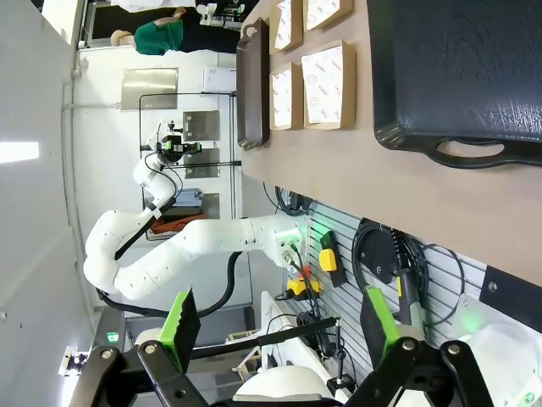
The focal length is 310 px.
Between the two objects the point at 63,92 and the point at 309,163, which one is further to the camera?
the point at 63,92

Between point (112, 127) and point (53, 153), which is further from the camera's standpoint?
point (112, 127)

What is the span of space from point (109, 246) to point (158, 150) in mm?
345

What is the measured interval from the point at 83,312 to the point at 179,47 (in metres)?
3.623

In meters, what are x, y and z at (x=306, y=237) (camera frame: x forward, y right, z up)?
(0.975, 0.101, -0.088)

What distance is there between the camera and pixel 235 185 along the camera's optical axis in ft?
14.473

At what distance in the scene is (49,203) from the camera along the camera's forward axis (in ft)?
9.466

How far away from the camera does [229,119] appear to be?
4.234m

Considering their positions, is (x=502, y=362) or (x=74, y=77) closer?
(x=502, y=362)

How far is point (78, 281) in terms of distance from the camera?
3587 mm

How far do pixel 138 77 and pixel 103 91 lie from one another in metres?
0.550

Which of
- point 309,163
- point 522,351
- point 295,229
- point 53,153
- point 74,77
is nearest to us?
point 522,351

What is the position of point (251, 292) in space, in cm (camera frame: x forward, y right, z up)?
(465.7, -36.1, -128.6)

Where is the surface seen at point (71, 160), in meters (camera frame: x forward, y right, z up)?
(3.548, -2.797, 0.678)

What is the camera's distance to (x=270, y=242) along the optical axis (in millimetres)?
1003

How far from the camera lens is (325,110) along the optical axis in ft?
1.665

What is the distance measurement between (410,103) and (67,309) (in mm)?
4040

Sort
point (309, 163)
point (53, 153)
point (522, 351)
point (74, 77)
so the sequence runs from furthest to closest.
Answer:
point (74, 77) → point (53, 153) → point (309, 163) → point (522, 351)

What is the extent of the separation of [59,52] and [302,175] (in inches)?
160.49

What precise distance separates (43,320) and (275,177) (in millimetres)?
2991

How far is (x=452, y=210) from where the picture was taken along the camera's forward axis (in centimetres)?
29.8

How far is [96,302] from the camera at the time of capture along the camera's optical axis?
3.967 meters

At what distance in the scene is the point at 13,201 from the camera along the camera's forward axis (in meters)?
2.015
